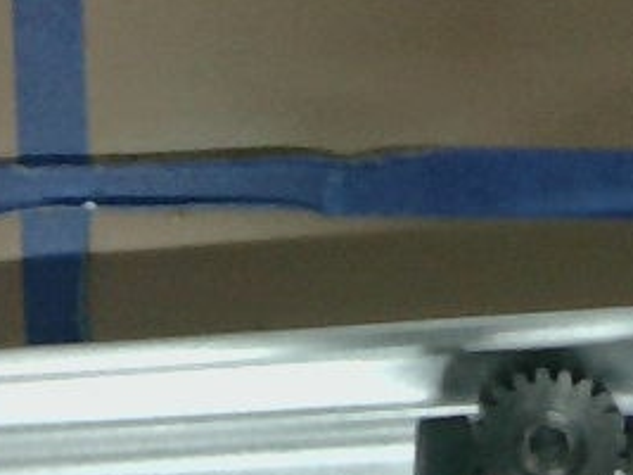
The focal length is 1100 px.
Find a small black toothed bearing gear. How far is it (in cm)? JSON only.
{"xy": [546, 426], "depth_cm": 15.0}
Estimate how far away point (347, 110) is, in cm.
15.7
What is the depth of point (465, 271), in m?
0.159
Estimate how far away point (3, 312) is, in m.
0.161
